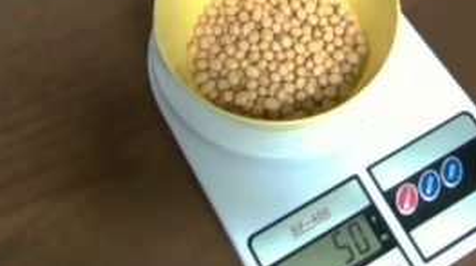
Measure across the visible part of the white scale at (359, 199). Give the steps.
Real size ≈ 15.1 cm
Edge pixels: (212, 205), (448, 75)
Size in the image = √((448 - 212)² + (205 - 75)²) = 269 px
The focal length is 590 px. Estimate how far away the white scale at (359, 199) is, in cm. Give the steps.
Depth = focal length · real size / size in the image = 590 · 15.1 / 269 = 33.1 cm
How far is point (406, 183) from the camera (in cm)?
31.1
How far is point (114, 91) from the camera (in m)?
0.36
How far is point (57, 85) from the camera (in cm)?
36.5
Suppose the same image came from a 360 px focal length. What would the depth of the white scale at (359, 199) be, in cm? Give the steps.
Depth = focal length · real size / size in the image = 360 · 15.1 / 269 = 20.2 cm
